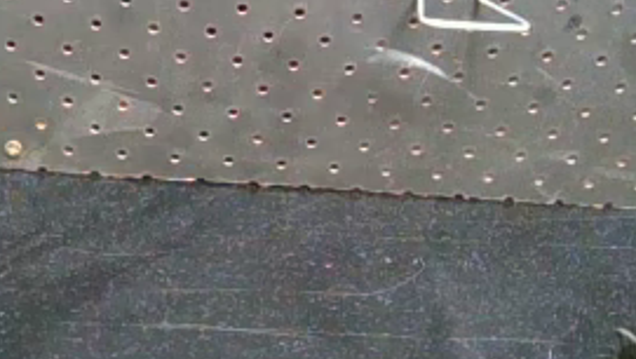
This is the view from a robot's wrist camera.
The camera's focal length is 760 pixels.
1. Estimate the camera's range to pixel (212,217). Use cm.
~35.9 centimeters
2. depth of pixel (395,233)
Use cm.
~37.1 centimeters
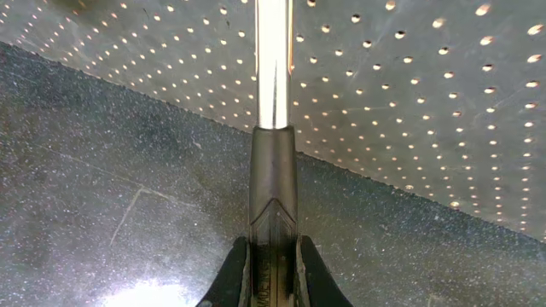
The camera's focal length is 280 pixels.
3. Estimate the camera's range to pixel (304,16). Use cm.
~16.3 centimeters
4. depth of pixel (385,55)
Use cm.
~16.7 centimeters
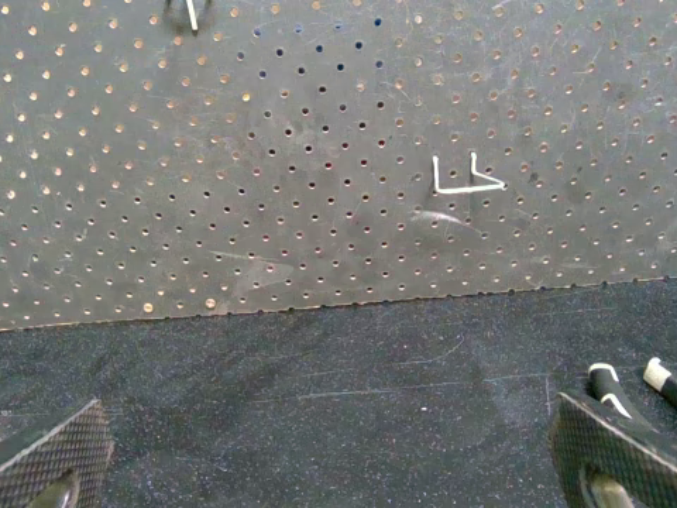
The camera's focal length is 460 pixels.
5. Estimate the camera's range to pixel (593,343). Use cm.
~32.7 centimeters
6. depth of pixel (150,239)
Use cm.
~35.0 centimeters
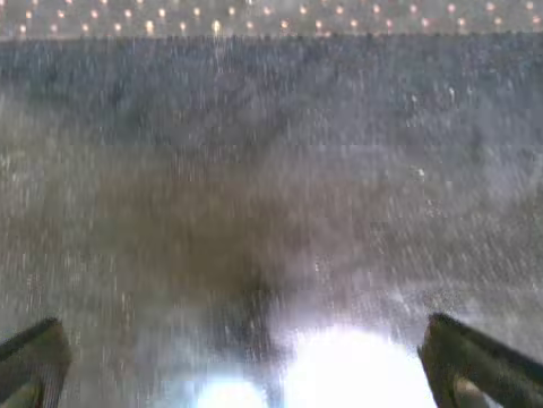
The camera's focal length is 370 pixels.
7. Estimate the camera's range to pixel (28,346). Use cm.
~8.0 centimeters
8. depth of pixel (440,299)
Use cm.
~25.2 centimeters
